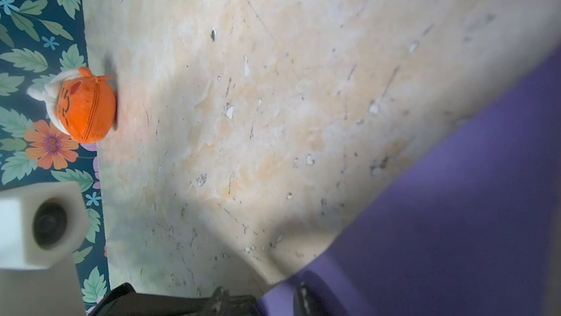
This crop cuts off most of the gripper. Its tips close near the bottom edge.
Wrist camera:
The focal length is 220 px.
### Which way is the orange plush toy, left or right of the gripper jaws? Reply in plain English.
It's left for the orange plush toy.

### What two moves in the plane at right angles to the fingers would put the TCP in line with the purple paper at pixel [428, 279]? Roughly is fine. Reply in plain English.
Shift it 5 cm to the right and 4 cm up.

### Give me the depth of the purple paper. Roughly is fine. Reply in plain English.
The depth is 6 cm.

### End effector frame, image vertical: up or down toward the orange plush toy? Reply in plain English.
It's up.

